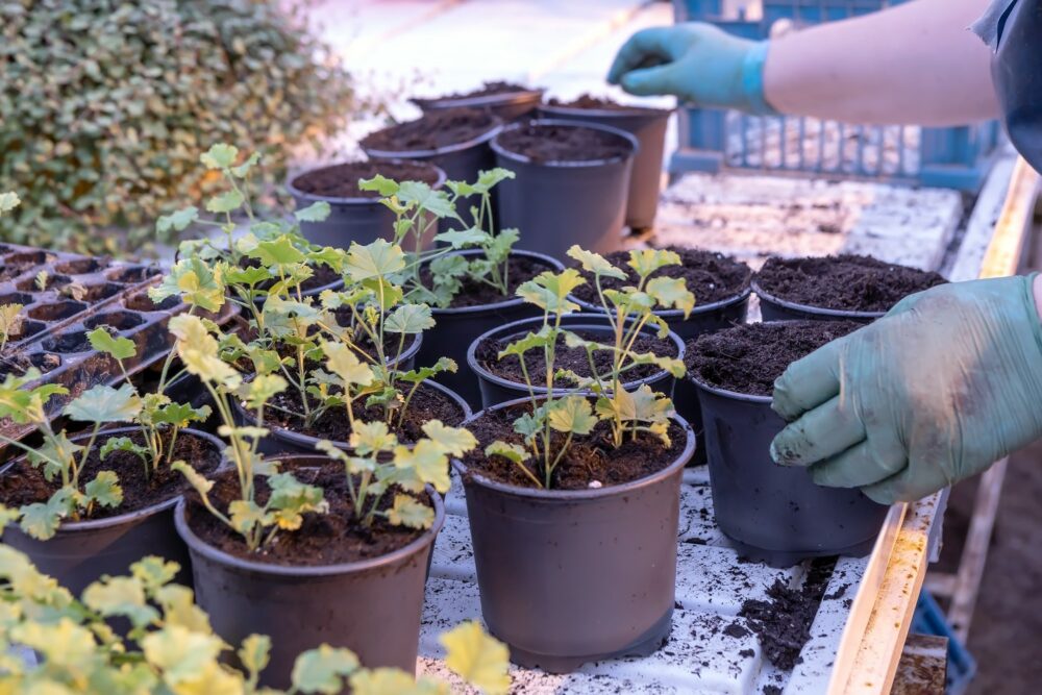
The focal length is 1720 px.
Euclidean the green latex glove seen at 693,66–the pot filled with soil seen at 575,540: 0.71 metres.
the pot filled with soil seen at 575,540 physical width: 0.13 metres.
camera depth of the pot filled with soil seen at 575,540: 0.84 metres.
